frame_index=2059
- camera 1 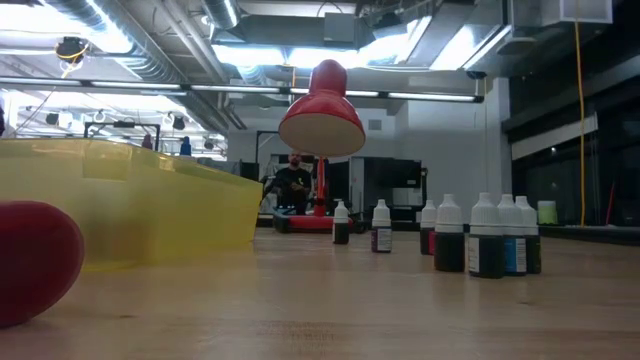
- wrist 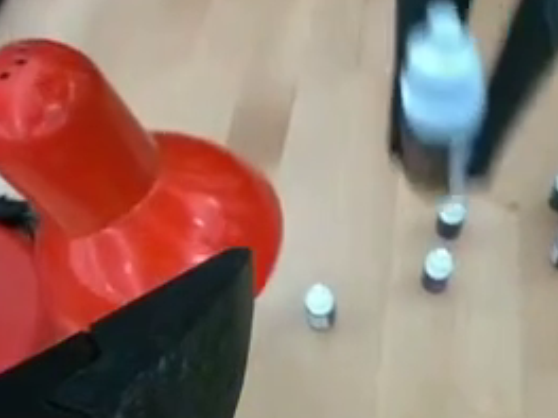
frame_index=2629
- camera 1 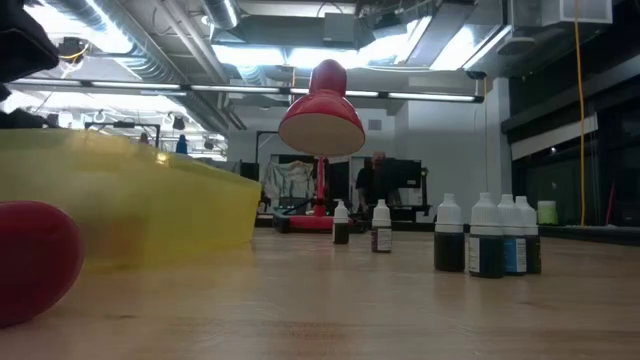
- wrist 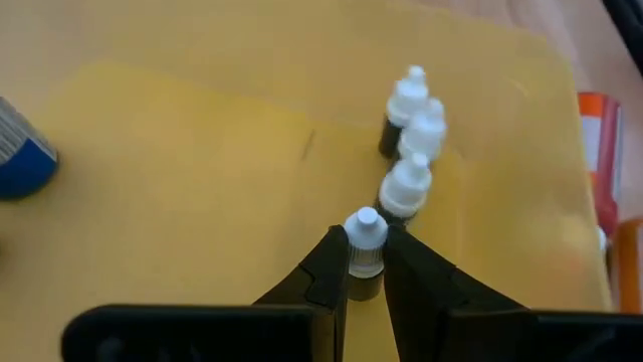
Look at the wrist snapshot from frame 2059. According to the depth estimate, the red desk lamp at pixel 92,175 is 28.0 centimetres from the camera.
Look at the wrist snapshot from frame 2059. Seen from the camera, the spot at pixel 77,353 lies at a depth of 7.4 centimetres.
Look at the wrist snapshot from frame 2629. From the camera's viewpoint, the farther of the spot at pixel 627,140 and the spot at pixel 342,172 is the spot at pixel 627,140.
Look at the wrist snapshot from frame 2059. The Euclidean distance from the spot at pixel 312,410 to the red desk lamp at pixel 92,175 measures 24.4 centimetres.
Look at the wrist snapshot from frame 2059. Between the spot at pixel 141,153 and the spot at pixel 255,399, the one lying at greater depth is the spot at pixel 255,399.
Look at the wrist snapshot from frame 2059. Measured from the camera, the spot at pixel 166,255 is 30.4 centimetres away.
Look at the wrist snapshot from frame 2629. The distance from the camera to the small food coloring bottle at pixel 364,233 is 9.7 centimetres.
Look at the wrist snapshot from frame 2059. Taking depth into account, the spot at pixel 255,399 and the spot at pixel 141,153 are 22.6 centimetres apart.
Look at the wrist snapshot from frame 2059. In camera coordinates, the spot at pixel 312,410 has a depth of 45.4 centimetres.
